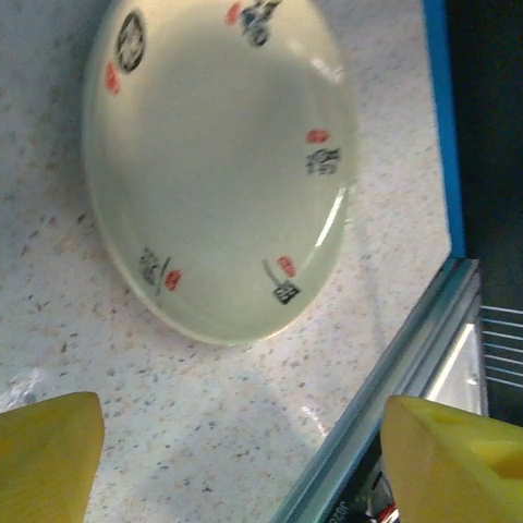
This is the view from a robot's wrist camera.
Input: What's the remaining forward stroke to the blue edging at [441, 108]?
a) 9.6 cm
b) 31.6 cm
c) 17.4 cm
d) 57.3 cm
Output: b
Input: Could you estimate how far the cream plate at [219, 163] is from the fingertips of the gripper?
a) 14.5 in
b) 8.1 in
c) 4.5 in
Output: c
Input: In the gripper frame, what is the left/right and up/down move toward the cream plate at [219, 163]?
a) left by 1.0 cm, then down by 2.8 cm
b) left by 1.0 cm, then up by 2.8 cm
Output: b
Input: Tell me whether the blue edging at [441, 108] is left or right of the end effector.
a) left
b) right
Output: b
